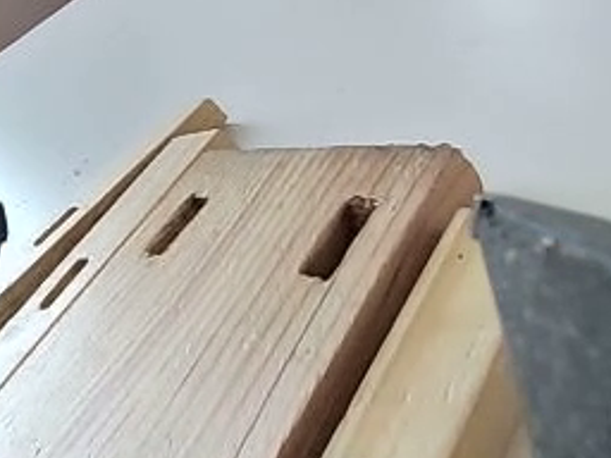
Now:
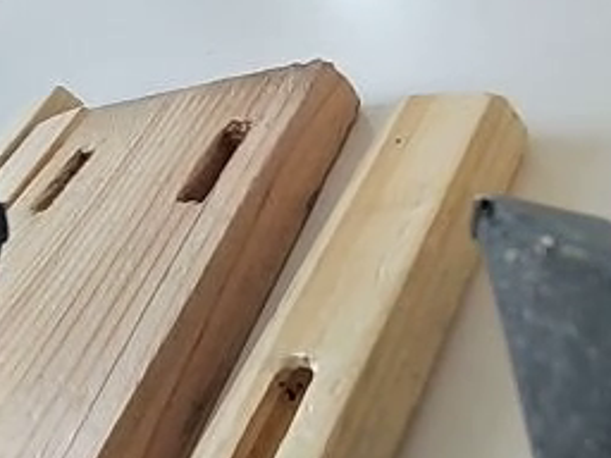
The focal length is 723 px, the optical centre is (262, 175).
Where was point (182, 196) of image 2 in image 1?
[306, 270]
